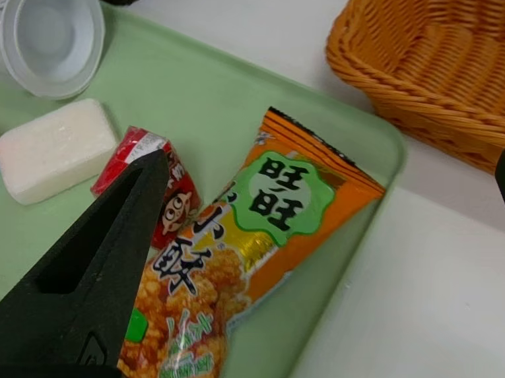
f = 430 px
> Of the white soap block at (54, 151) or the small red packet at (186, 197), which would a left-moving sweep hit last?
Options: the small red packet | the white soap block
the white soap block
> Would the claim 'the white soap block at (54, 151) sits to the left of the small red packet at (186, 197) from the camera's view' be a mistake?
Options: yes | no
no
